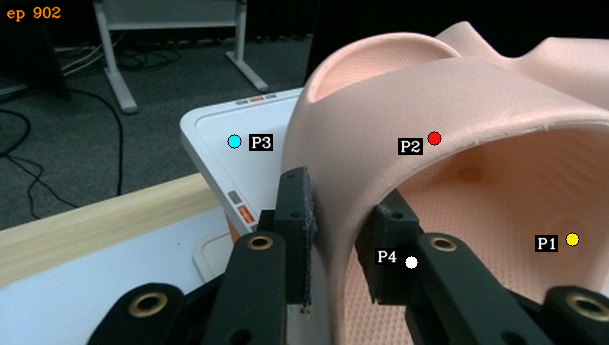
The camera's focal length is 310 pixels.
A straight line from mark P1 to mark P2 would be 12 centimeters long.
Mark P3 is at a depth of 21 centimeters.
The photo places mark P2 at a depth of 8 centimeters.
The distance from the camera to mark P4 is 7 centimeters.
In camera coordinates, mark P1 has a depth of 14 centimeters.
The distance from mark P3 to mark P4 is 16 centimeters.
